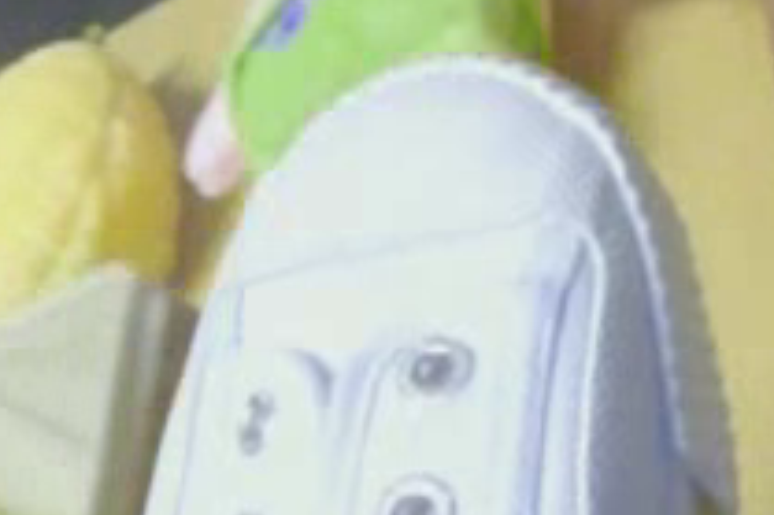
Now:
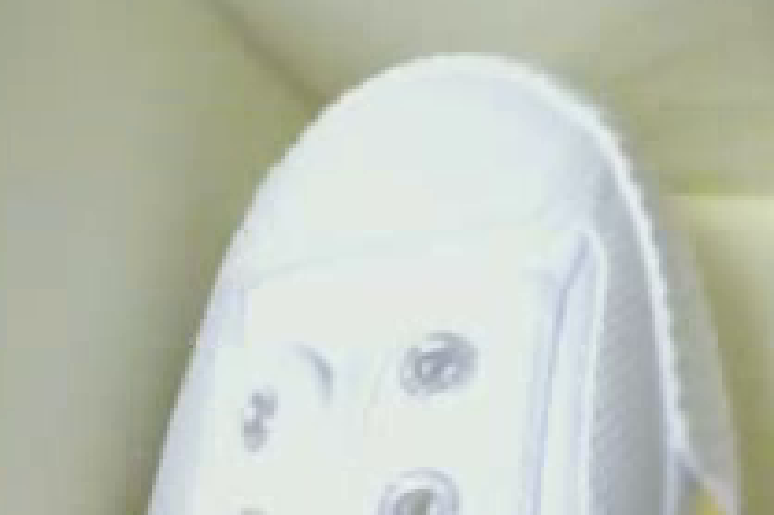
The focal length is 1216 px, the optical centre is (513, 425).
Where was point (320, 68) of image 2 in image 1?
out of view
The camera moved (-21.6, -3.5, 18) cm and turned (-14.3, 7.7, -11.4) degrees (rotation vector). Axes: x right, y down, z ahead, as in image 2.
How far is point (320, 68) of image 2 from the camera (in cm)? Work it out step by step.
Same point in image 1: out of view, so can't triangulate
Depth ≈ 22.5 cm
